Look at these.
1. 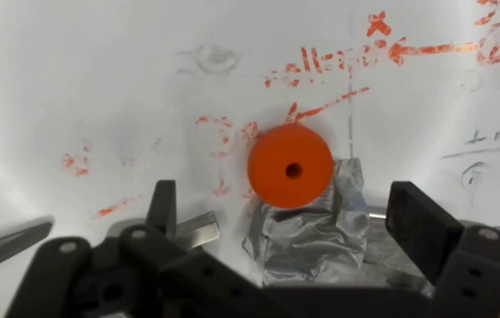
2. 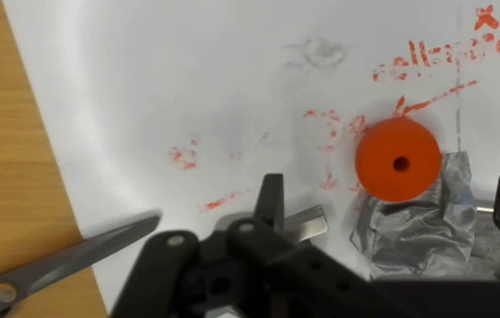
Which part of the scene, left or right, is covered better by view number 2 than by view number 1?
left
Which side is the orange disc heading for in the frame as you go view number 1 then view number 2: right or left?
right
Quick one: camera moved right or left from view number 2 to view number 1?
right
